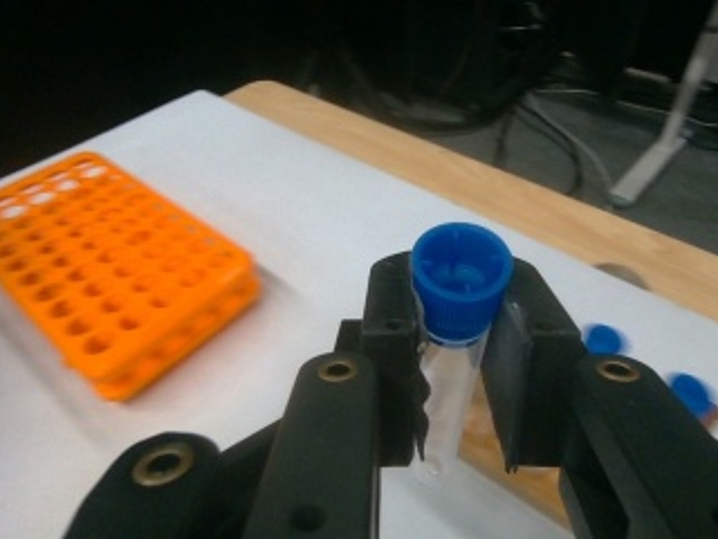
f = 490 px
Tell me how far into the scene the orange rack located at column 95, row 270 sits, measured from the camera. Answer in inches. 13in
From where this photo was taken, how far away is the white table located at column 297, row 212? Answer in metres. 0.45m
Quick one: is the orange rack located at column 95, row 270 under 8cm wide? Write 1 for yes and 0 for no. 0
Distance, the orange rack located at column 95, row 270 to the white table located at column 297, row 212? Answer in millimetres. 171mm
